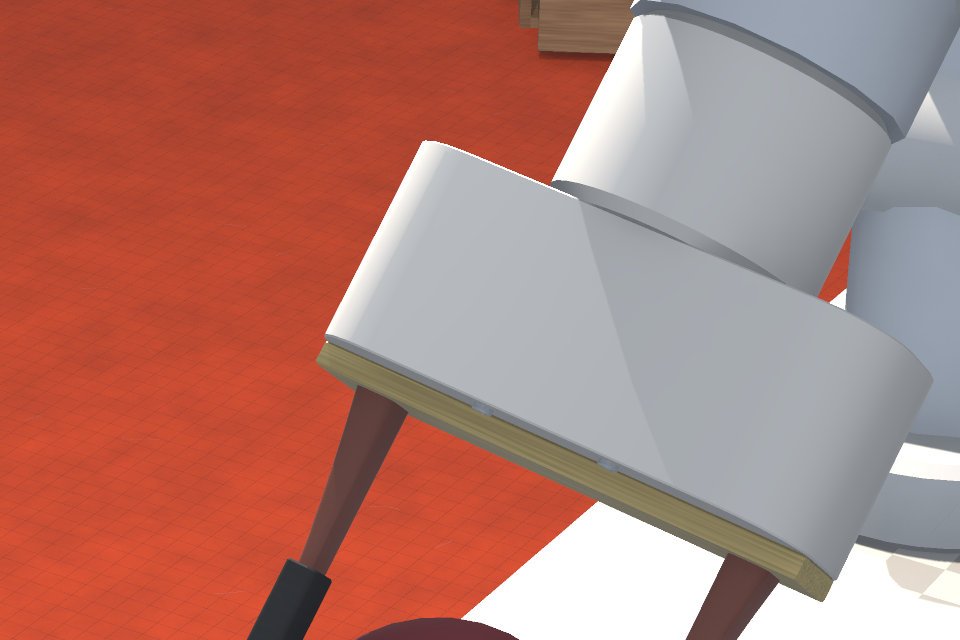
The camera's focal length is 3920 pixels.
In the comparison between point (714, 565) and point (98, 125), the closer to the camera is point (714, 565).
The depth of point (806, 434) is 2.8 feet.
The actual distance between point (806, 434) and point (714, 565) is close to 1.7 feet.
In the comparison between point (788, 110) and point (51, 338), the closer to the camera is point (788, 110).
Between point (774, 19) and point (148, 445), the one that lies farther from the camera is point (148, 445).
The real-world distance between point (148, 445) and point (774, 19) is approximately 6.7 feet.
